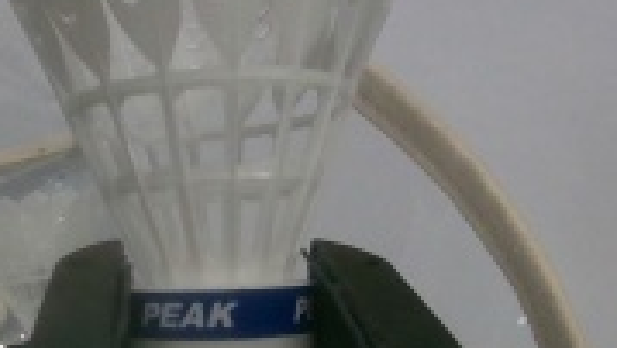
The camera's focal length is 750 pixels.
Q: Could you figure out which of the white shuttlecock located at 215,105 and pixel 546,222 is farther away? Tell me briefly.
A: pixel 546,222
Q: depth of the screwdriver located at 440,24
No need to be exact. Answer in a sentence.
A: I can't see the screwdriver here.
